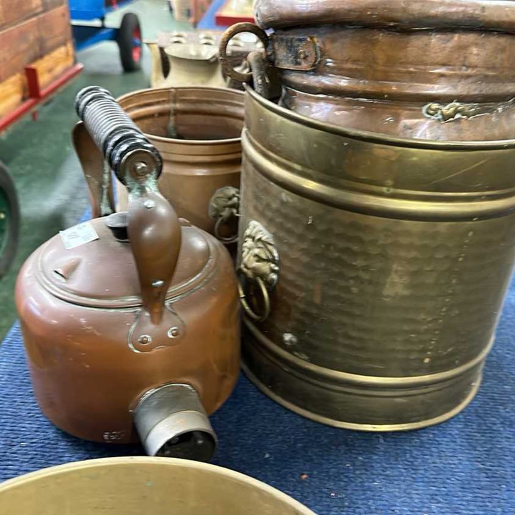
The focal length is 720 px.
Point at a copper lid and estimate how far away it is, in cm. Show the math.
Location: (116, 268)
Opposite edges: (39, 273), (213, 262)
Size in the image = sqrt((213 - 39)**2 + (273 - 262)**2) = 174 px
True size ~ 14.8 cm
Distance = focal length * true size / size in the image = 720 * 14.8 / 174 = 61.2 cm
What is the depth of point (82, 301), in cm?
58.5
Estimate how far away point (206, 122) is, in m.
0.97
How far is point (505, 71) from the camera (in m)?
0.58
